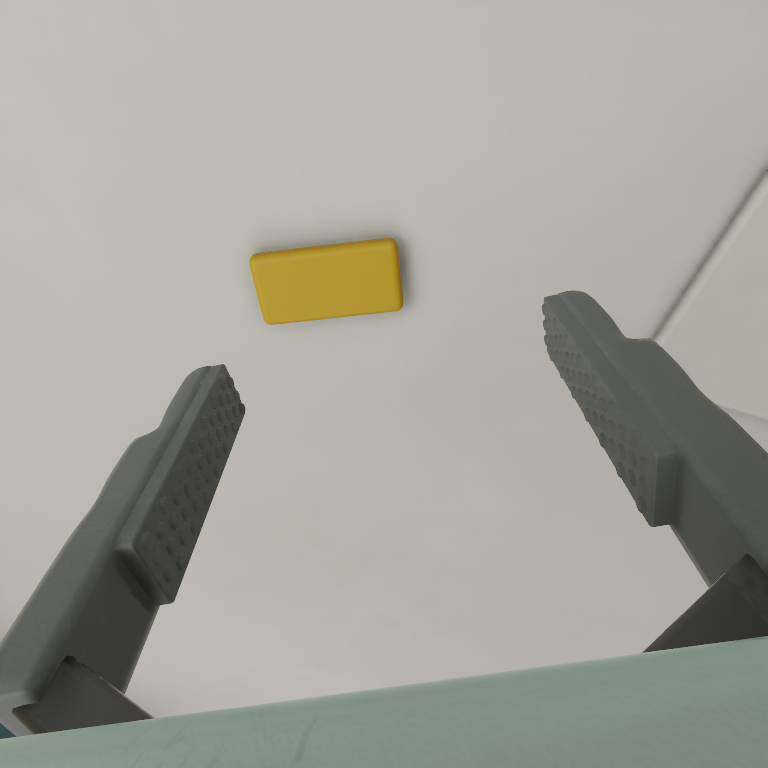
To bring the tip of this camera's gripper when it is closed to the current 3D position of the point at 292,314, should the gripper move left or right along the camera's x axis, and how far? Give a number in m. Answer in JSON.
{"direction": "left", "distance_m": 0.035}

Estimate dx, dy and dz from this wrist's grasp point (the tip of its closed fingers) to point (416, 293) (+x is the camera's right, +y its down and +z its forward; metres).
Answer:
(0.012, -0.029, 0.070)

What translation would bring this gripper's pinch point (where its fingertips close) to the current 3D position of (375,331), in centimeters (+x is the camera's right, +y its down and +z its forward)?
(-0.4, -1.4, 7.8)

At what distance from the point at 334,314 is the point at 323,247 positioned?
2.6 cm

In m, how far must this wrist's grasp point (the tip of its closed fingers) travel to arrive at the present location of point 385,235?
0.075

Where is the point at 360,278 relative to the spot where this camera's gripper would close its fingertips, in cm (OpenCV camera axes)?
(-0.9, -3.2, 5.8)

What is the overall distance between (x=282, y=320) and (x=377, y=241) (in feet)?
0.156

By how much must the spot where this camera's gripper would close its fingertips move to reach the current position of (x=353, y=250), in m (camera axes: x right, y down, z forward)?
(-0.011, -0.041, 0.053)

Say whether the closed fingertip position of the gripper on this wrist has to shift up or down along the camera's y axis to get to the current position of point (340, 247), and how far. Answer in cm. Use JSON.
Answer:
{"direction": "up", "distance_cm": 4.2}

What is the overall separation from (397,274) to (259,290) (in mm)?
52

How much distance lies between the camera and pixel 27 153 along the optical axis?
17.7 cm

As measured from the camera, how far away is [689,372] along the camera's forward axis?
21.8 centimetres

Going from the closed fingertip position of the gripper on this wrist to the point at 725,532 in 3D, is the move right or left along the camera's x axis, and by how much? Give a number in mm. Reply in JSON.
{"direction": "right", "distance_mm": 43}

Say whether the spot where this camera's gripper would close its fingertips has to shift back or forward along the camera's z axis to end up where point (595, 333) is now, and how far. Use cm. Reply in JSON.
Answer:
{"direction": "back", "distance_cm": 2.9}

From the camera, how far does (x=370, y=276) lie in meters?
0.193

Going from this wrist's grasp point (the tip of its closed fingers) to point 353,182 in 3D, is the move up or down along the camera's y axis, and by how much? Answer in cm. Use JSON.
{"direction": "up", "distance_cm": 6.4}

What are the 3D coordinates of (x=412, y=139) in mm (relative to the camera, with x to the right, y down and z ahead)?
(10, -82, 176)

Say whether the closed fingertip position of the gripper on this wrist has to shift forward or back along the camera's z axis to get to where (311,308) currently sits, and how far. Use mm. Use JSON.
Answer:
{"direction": "forward", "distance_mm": 64}

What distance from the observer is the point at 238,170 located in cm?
18.0

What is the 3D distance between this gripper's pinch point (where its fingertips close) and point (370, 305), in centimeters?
6.8
